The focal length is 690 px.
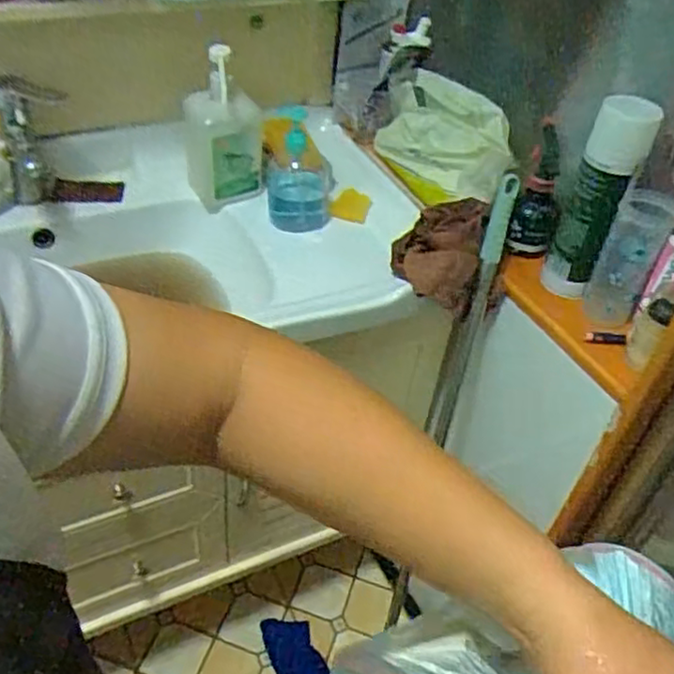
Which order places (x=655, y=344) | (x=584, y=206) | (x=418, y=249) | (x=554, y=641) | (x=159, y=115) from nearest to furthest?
(x=554, y=641)
(x=655, y=344)
(x=584, y=206)
(x=418, y=249)
(x=159, y=115)

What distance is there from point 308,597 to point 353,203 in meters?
0.794

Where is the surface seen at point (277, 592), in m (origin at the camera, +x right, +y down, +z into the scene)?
(-0.120, 0.513, 1.386)

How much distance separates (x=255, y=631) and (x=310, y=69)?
1065 millimetres

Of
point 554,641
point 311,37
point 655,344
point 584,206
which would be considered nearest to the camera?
point 554,641

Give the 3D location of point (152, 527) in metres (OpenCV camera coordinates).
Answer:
(-0.266, 0.274, 0.995)

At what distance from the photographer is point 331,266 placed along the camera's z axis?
1.037 metres

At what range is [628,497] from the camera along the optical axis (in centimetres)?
90.9

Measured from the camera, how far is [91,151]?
1146mm

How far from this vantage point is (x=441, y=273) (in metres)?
0.924

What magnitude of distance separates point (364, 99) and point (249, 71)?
0.939 ft

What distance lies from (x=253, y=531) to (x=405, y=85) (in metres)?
0.759

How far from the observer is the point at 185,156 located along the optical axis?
1.065 m

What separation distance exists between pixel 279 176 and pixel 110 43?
33.7cm

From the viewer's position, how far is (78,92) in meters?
1.130

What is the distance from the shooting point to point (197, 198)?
108.2cm

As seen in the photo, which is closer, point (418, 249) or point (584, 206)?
point (584, 206)

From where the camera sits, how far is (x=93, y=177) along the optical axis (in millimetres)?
1147

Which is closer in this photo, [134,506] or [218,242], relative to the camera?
[134,506]

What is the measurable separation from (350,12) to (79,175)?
0.531 meters

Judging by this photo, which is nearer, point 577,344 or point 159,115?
point 577,344

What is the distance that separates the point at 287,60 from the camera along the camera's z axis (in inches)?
49.59

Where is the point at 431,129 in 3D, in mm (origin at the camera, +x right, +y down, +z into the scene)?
(146, -321, 1065)
